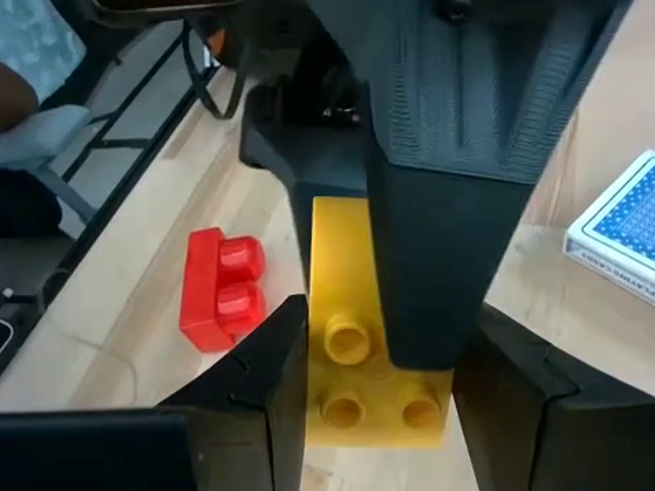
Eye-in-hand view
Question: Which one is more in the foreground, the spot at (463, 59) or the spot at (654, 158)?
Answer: The spot at (463, 59).

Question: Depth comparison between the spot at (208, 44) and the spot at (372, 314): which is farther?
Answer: The spot at (208, 44).

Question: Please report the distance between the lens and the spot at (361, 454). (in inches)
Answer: 7.6 in.

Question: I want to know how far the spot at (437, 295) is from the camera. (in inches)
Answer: 3.1 in.

